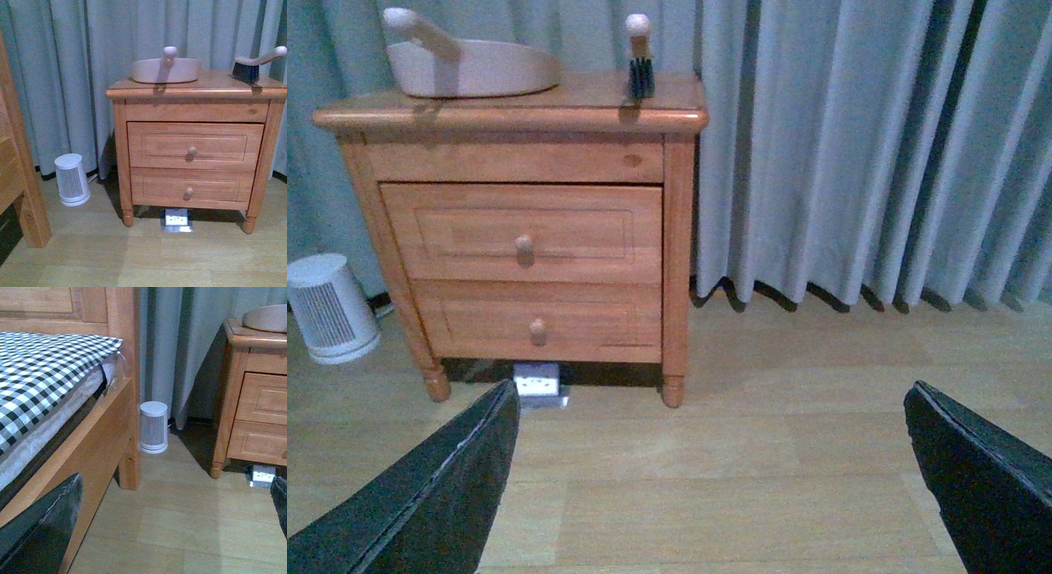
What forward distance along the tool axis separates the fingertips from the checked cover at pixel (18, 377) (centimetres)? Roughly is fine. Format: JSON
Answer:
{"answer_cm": 21}
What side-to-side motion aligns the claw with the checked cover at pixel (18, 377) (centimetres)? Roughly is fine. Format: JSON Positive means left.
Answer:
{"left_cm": 18}
